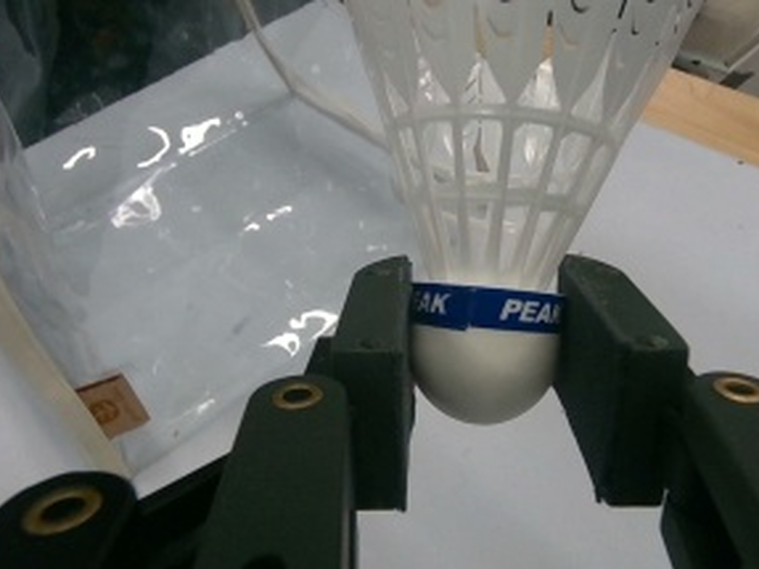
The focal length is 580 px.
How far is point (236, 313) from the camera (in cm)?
30.7
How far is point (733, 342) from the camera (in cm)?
27.2
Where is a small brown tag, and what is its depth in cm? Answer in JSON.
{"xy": [112, 400], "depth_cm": 22.8}
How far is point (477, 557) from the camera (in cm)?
22.4
